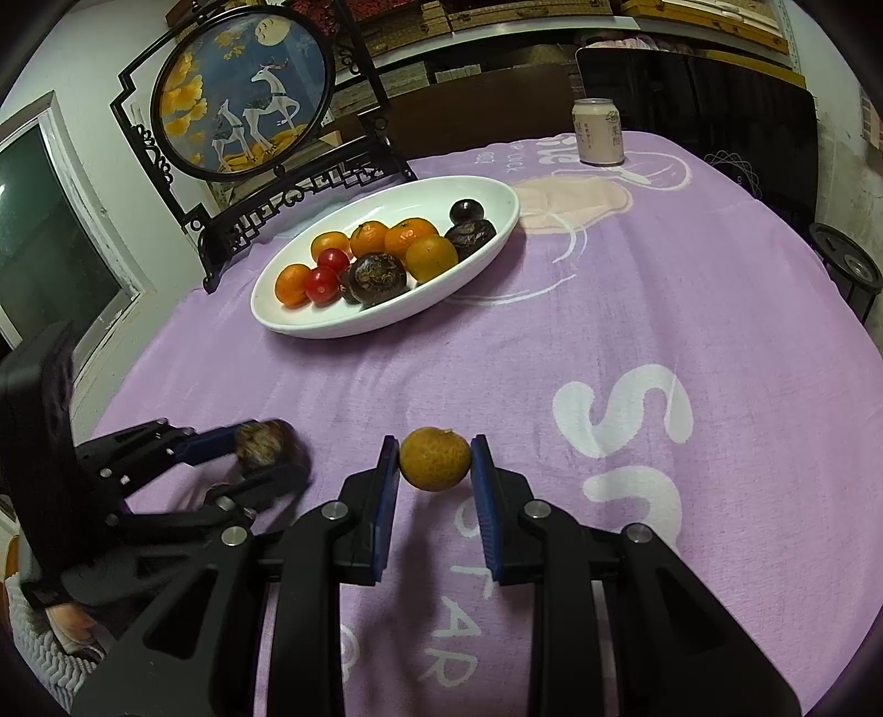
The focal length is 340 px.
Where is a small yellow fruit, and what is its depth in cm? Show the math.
Pixel: (434, 456)
Edges: (429, 491), (440, 429)
Size in the image = √((440 − 429)² + (491 − 429)²) = 63 px
Real size ≈ 2.2 cm
Distance = focal length × real size ÷ size in the image = 340 × 2.2 ÷ 63 = 11.9 cm
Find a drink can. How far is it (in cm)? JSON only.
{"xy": [596, 115], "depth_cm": 30.0}
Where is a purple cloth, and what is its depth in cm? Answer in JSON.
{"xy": [645, 274], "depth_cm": 19.4}
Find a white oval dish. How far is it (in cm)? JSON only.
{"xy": [424, 197], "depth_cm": 35.3}
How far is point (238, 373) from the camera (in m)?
0.264
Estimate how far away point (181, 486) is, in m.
0.192
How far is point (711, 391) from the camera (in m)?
0.127
